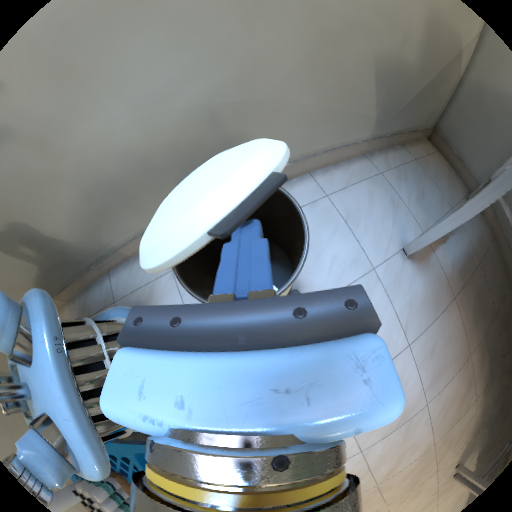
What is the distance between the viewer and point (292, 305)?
0.064 meters

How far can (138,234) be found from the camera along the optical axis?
641 mm

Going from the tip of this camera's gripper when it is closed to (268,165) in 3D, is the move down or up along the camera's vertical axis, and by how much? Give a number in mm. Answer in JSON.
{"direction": "up", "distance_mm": 65}

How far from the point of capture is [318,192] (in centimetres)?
72.2

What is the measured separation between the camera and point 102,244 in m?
0.572

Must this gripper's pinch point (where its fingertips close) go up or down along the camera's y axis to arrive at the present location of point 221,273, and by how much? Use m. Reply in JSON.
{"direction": "down", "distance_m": 0.024}

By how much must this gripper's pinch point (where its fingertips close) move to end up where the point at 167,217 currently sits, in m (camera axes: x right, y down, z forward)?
(-0.081, -0.022, 0.024)

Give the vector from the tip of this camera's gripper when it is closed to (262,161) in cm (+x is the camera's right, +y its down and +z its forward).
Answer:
(1.1, -7.0, 1.1)

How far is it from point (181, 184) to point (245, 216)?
13.4 centimetres

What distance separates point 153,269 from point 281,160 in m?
0.163

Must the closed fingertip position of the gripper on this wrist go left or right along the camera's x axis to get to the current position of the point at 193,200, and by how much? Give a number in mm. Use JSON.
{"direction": "left", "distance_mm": 50}

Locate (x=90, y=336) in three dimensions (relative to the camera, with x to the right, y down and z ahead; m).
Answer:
(-0.434, 0.211, 0.358)

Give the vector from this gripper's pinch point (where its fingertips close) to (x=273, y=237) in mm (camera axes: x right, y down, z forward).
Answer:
(59, -42, 452)

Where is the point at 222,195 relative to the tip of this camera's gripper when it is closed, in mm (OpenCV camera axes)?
(-22, -33, -1)

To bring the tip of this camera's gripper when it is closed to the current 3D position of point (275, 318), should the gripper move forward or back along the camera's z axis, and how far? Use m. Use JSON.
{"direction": "back", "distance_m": 0.092}

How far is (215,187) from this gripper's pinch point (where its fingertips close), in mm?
51

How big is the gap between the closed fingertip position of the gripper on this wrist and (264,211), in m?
0.329

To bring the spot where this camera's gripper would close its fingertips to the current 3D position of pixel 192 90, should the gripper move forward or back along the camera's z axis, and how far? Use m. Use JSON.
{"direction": "forward", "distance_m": 0.143}

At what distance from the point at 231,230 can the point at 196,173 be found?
0.387ft

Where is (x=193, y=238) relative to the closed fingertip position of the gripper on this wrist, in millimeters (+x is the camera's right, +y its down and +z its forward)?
(-45, 1, -2)
